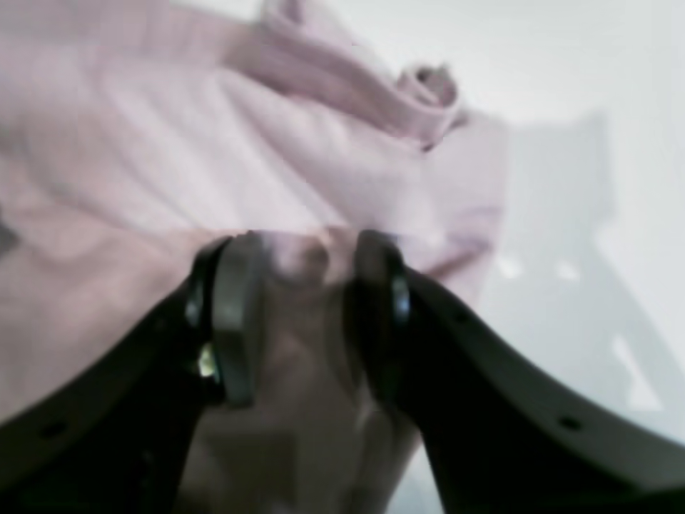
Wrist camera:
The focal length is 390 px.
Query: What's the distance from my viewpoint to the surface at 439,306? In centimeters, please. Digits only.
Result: 8.1
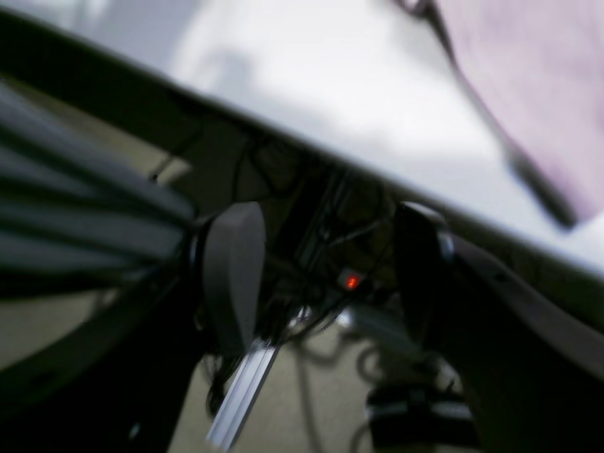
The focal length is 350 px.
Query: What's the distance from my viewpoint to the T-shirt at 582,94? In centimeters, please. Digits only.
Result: 16.8
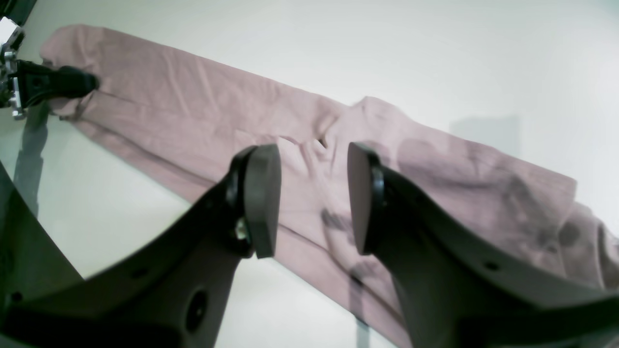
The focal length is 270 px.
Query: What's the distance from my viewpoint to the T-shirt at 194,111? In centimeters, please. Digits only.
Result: 32.9
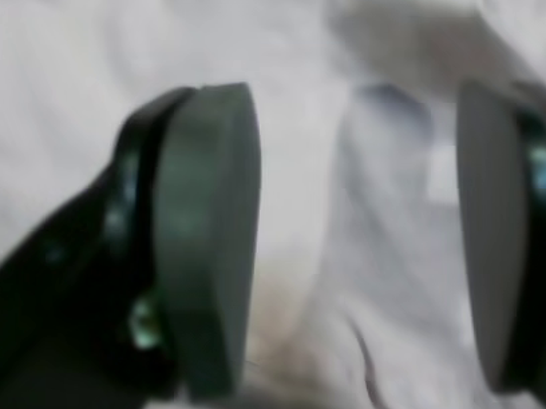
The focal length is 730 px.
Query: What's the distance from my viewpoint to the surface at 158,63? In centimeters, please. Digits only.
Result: 21.4
